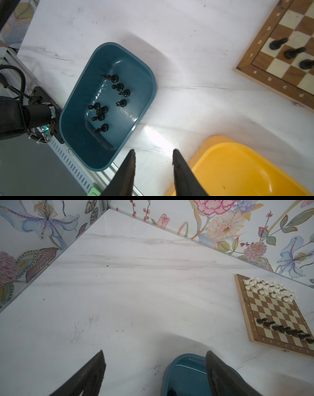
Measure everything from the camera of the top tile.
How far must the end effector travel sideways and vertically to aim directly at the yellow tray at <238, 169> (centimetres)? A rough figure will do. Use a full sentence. 17 centimeters to the right and 14 centimeters down should do it.
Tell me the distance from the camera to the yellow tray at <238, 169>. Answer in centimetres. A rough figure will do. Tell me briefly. I'd estimate 22 centimeters.
